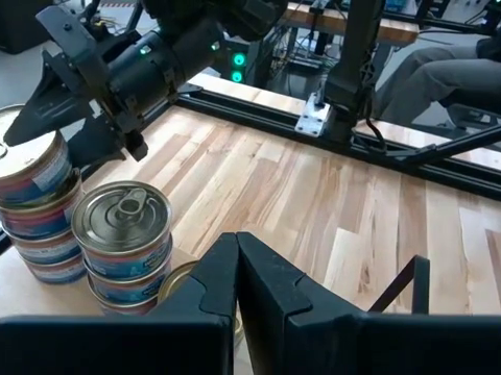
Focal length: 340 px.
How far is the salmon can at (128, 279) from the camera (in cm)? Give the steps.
Real span: about 6.7 cm
Edge pixels: (93, 284), (164, 276)
Span in pixels = sqrt((164 - 93)^2 + (284 - 276)^2) = 71 px
Depth = focal length * real span / span in pixels = 340 * 6.7 / 71 = 32.1 cm
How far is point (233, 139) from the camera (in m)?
0.711
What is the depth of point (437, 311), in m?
0.432
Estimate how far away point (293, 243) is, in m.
0.508
